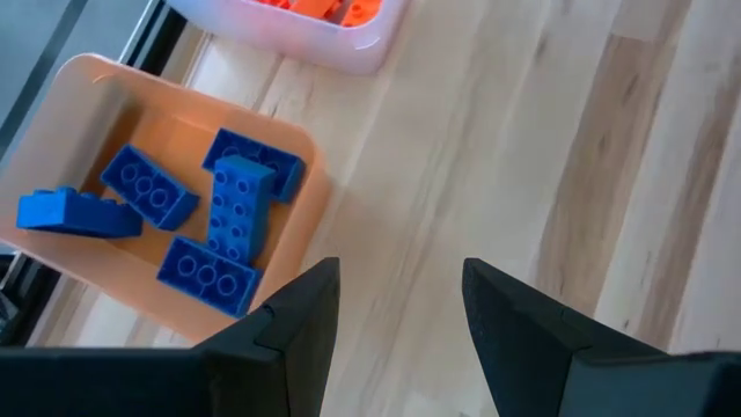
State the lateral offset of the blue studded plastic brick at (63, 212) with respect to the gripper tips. left by 194 mm
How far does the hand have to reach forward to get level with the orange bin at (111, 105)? 189 mm
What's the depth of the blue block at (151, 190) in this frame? 261 mm
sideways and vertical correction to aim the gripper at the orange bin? left by 205 mm, up by 35 mm
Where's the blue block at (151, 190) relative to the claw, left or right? left
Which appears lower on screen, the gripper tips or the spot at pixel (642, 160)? the gripper tips
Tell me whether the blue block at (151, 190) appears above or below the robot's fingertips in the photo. above
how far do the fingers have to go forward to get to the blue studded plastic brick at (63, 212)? 109 mm
